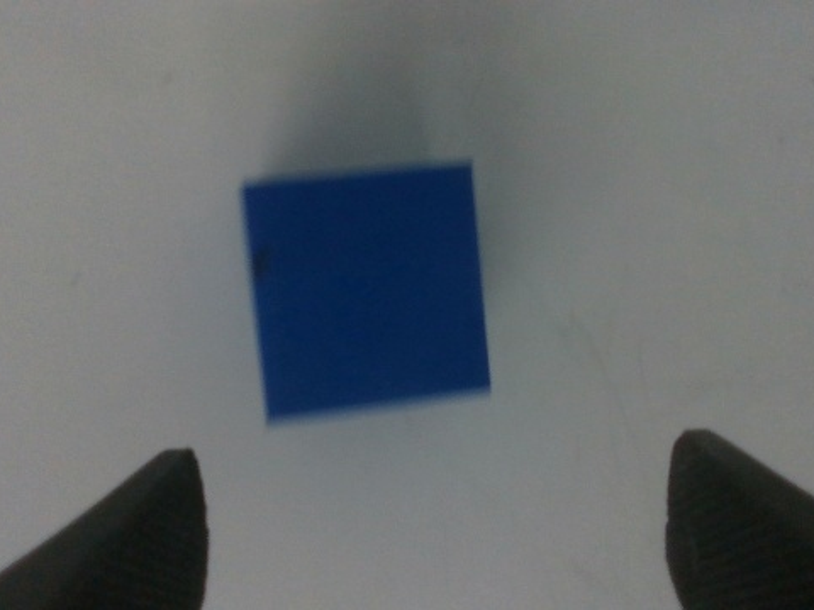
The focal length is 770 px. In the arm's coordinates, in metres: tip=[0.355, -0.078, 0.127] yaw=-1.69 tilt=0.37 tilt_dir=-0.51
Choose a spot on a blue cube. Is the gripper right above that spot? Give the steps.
Blue cube: at (363, 244)
Where the gripper would land: (386, 396)
Gap right in the image: about -0.009 m
Gap up in the image: about 0.041 m
Image right, in the arm's axes = (cos(yaw), sin(yaw)) = (cos(-1.69), sin(-1.69)) = (-0.119, -0.993)
Image up, in the arm's axes = (-sin(yaw), cos(yaw)) = (0.993, -0.119)
Move = gap right * image right + gap up * image up = -0.009 * (-0.119, -0.993) + 0.041 * (0.993, -0.119) = (0.042, 0.004) m
New position = tip + move = (0.355, -0.078) + (0.042, 0.004) = (0.397, -0.074) m
Length of the move = sqrt(0.042^2 + 0.004^2) = 0.042 m
Lined up (within 0.02 m)? 0.042 >= 0.02, so no
